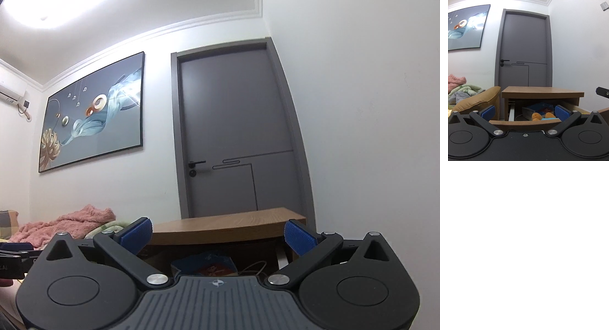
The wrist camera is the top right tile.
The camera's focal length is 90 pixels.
Guess how far the grey metal-looking box near (526,111) is from the lens. No need to be exact. Reply in plain English.
Close to 42 cm.
Quick one: depth of the blue box near (542,107)? No need to be exact. Reply in plain English.
Approximately 44 cm.
Is pixel (549,63) nearer the camera than the orange plush toy near (537,116), or is it the reverse? Reply in plain English.
I'd say the orange plush toy near (537,116).
Please compute the straight-line distance between the grey metal-looking box near (526,111) and the wooden nightstand near (542,94). No need to be exact. Reply in plain English.
Looks like 13 cm.
Which is closest to the camera between the wooden nightstand near (542,94) and pixel (458,66)? Reply in plain English.
The wooden nightstand near (542,94).
Which is farther from the spot the photo was taken from, pixel (456,87) or the tan headrest cushion near (480,99)? Reply in plain English.
That's pixel (456,87).
Give me the depth of pixel (529,16). No need to be exact. Reply in plain English.
It's 149 cm away.
